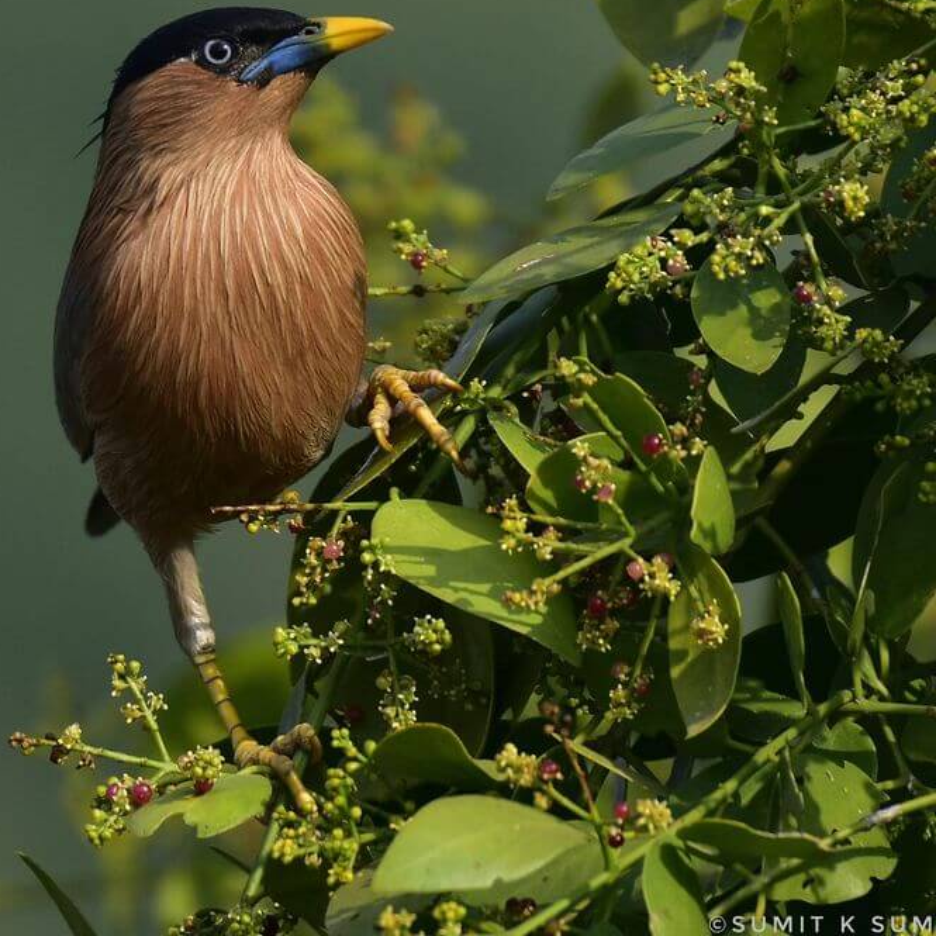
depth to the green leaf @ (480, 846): 52 cm
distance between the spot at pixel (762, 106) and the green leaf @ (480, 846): 15 cm
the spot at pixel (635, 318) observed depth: 60 cm
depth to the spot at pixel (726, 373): 57 cm
